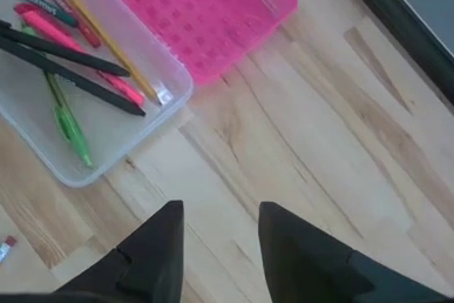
[request] Filling the blank in 'the yellow pencil at <142, 82> is to the ___ of the green pen at <66, 122>', which word makes it false, right or left?
a: right
b: left
[reply] b
[request] A lid slides in horizontally and hides the green pen at <66, 122> only after hiding the yellow pencil at <142, 82>. From which side of the image does it enter: left or right?
a: left
b: right
[reply] b
